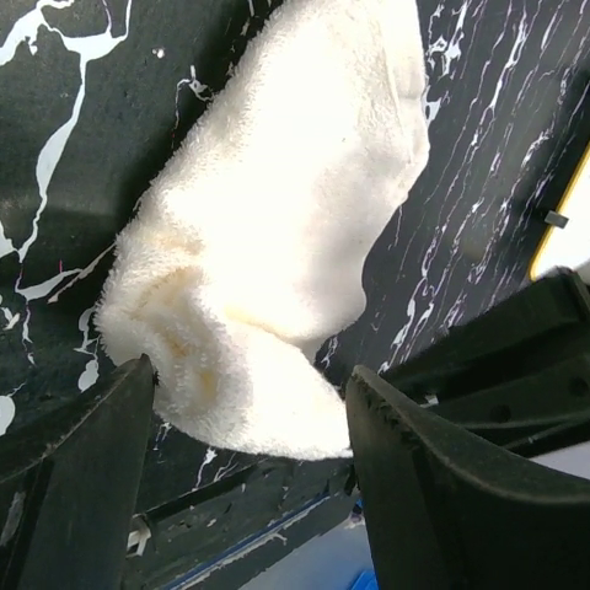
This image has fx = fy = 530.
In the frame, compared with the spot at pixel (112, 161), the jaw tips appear lower.
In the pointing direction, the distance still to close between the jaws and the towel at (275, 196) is 3.1 inches.
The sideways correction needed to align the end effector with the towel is 0.4 inches to the right.
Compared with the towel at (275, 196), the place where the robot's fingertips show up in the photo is lower.
